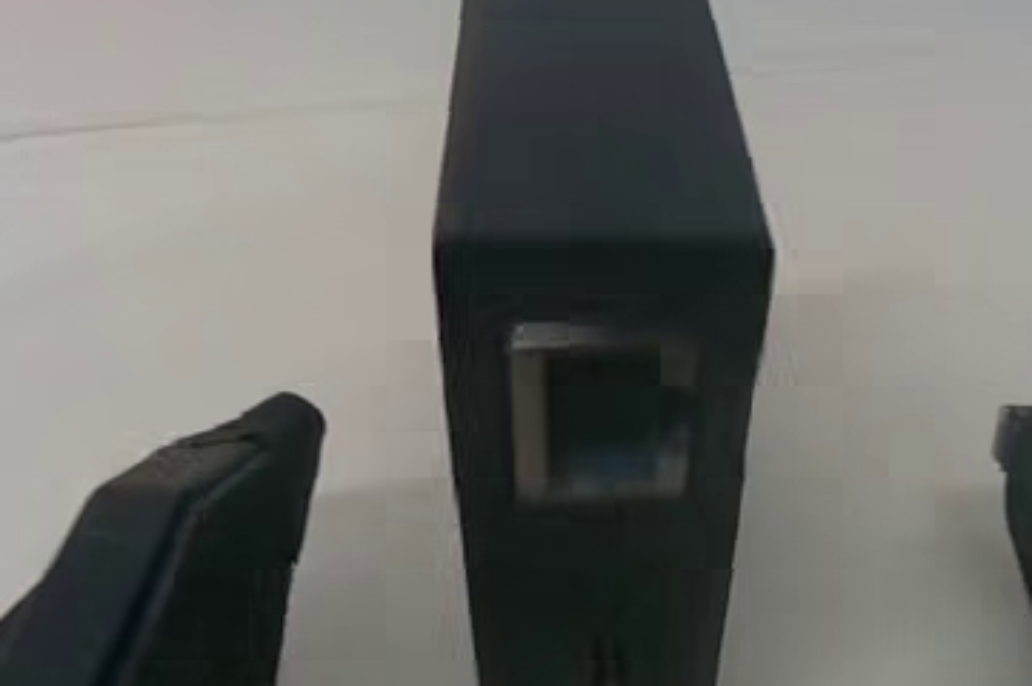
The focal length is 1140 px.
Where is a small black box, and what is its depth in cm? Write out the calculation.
Pixel: (604, 241)
Endpoints: (441, 345), (758, 345)
Span in pixels = 758 - 441 = 317 px
Real span ≈ 2.0 cm
Distance = focal length * real span / span in pixels = 1140 * 2.0 / 317 = 7.2 cm
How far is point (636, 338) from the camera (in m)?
0.07
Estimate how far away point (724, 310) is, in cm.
7.0
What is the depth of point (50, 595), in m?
0.07
